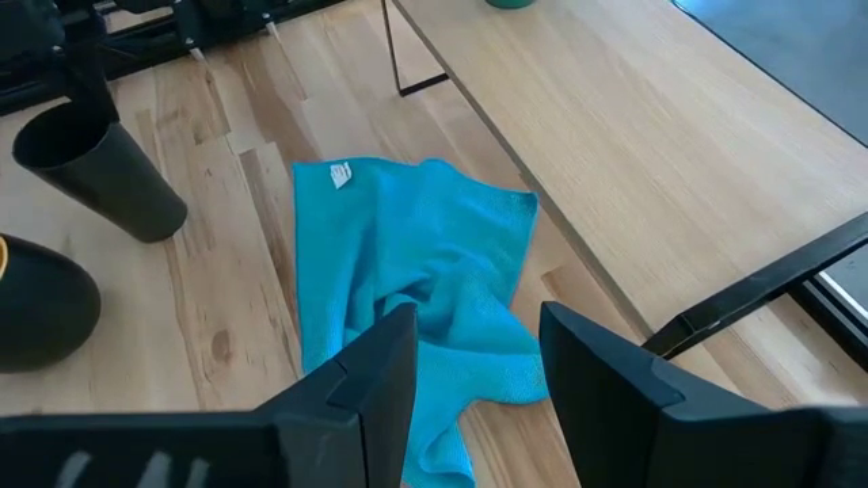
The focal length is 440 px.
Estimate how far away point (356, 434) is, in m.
0.056
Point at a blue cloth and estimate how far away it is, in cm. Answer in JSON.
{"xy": [414, 236], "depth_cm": 42.1}
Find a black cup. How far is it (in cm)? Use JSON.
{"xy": [113, 176], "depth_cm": 37.5}
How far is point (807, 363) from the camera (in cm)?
35.7
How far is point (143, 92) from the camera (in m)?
0.586
